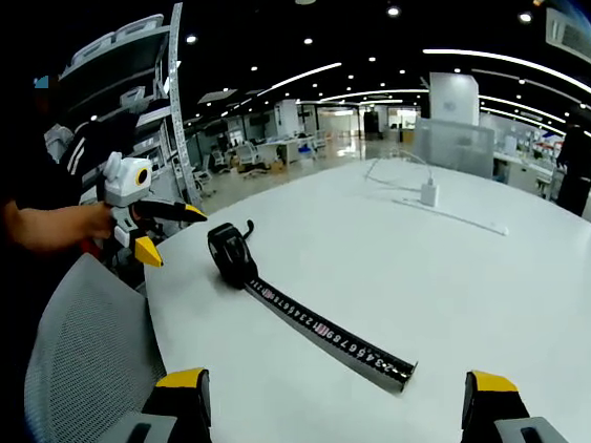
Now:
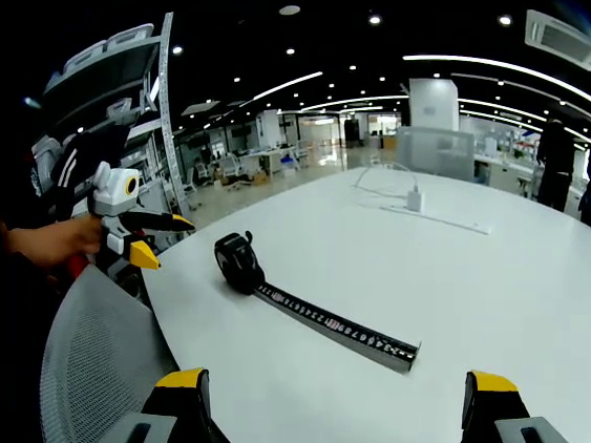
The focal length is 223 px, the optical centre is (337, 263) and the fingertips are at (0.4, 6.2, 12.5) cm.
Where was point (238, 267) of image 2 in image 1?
[229, 259]
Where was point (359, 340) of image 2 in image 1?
[348, 351]
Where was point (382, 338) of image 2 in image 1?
[374, 351]
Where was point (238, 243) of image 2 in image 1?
[229, 233]
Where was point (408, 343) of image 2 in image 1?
[404, 360]
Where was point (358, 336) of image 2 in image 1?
[347, 346]
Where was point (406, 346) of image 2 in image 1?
[401, 363]
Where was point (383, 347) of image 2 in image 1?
[374, 362]
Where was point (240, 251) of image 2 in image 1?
[231, 243]
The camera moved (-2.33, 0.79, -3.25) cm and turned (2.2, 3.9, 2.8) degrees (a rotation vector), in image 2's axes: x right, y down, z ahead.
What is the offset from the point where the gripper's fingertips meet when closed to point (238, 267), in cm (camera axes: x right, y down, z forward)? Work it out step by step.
Match in image 1: (229, 259)
Lens distortion: too large to triangulate
Estimated depth ≈ 31.2 cm
Right of the camera ≈ -14.8 cm
Down from the camera ≈ 0.5 cm
Offset = (right, down, depth) − fingertips = (-14.8, 0.5, 31.2) − (0.4, 6.2, 12.5) = (-15.2, -5.7, 18.7) cm
If I closed now, would that point be between the fingertips? no
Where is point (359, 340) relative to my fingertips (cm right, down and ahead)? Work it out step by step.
Match in image 1: (348, 351)
Lens distortion: small
Corrected for the turn = (348, 351) rotated by (-2.2, -3.9, -2.8) degrees = (337, 361)
Disparity in x = 337 − 359 = -22 px
Pixels from centre = 337 − 337 = 0 px
Depth = (focal length × move right − pixels from centre × move ahead) ÷ disparity = (223 × (-2.33) − 0 × (-3.25)) ÷ (-22) = (-519.59 − 0) ÷ (-22) = -519.59 ÷ (-22) = 23.6 cm
Right of the camera ≈ 2.5 cm
Down from the camera ≈ 8.5 cm
Offset = (right, down, depth) − fingertips = (2.5, 8.5, 23.6) − (0.4, 6.2, 12.5) = (2.1, 2.3, 11.1) cm
If I closed now, would that point be between the fingertips? no
